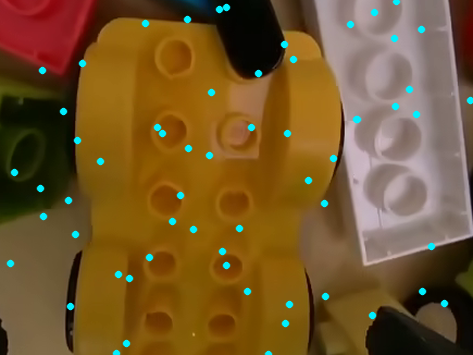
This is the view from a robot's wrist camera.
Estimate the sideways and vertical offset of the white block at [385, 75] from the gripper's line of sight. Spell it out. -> Five centimetres to the right, five centimetres up
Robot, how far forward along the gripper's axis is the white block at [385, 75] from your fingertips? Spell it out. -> Four centimetres
